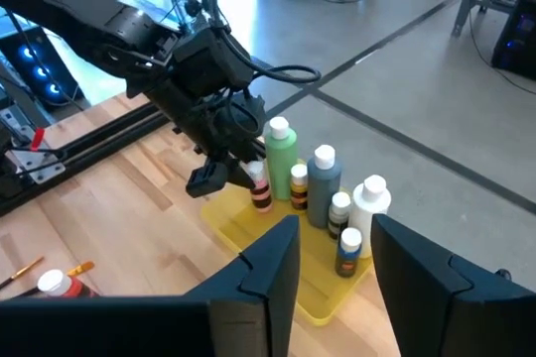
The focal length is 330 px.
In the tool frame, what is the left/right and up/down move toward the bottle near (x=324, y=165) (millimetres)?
Right 5 millimetres and down 87 millimetres
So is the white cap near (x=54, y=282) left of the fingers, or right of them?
Left
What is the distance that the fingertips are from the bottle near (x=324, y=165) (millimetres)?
~333 millimetres
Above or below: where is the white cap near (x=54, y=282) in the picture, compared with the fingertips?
Below
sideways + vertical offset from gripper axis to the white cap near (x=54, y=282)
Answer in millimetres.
Left 323 millimetres and down 202 millimetres
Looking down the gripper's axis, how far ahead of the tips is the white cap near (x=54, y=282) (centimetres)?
~22.0 centimetres
